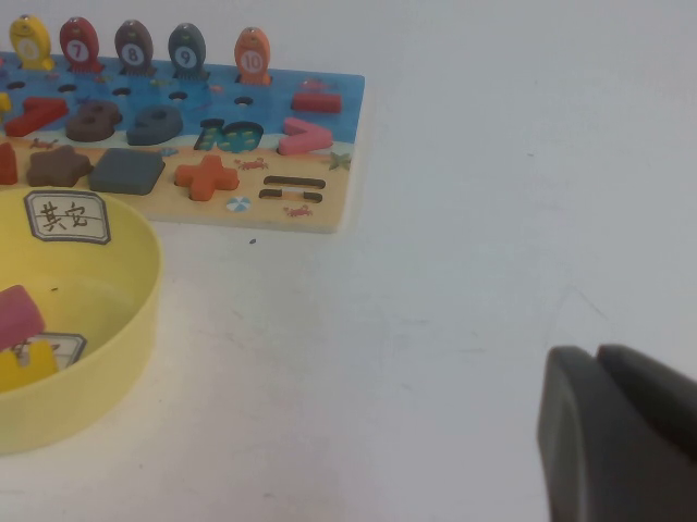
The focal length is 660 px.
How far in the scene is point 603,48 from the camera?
20.56 inches

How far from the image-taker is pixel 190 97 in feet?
1.459

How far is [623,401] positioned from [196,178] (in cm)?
30.6

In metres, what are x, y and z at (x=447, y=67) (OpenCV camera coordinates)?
(0.080, -0.151, 0.495)

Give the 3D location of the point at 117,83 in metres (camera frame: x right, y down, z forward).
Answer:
(-0.153, -0.128, 0.457)

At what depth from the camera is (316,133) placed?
409 mm

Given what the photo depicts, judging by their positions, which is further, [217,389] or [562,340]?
[562,340]

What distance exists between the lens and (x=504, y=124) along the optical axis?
43.5cm

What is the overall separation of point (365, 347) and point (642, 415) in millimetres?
205

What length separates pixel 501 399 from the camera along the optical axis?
0.270m

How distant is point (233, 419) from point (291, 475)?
0.113 ft

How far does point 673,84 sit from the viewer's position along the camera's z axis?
47.9 cm

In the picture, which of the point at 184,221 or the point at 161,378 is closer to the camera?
the point at 161,378

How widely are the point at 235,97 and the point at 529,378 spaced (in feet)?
0.910

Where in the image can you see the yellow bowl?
[131, 315]

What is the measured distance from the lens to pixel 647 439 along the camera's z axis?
8.2 centimetres

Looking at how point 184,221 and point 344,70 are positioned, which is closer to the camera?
point 184,221

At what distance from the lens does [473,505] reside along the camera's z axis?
0.773 feet
